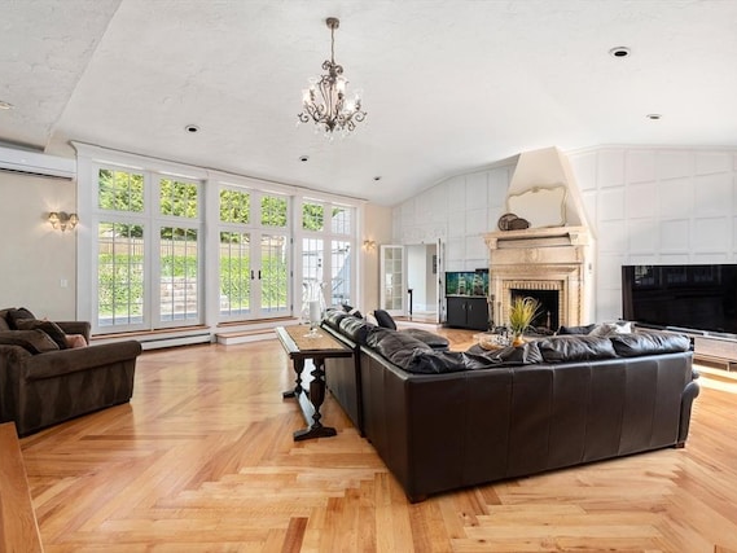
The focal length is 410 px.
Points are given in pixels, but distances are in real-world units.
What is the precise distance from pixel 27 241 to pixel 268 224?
373 cm

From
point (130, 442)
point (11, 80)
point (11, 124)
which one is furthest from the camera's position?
point (11, 124)

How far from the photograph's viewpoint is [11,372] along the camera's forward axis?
10.9 ft

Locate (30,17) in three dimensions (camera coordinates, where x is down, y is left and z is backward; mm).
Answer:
(-1715, 2234, -2815)

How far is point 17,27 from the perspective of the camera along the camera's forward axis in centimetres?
293

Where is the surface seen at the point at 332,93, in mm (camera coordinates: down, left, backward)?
(-1565, 307, -3555)

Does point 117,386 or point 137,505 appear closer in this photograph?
point 137,505

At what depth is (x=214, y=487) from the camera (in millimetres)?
2395

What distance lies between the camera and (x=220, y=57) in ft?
14.1

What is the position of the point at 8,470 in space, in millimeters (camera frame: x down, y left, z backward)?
(1194, 2210, -2619)

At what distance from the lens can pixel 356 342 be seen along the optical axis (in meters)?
3.09

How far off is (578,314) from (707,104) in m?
3.37

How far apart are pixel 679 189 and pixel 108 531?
7410 millimetres

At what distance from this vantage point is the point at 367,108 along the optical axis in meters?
5.62

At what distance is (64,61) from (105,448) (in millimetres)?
3012

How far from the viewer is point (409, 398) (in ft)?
6.98

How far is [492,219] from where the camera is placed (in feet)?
28.2

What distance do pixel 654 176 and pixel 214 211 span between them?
7174 millimetres

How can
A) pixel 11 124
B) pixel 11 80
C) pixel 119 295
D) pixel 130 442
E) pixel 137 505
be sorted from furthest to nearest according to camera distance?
pixel 119 295
pixel 11 124
pixel 11 80
pixel 130 442
pixel 137 505

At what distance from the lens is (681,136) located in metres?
5.41

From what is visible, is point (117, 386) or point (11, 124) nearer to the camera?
point (117, 386)

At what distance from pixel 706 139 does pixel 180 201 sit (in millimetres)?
7898

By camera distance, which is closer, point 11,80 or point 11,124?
point 11,80
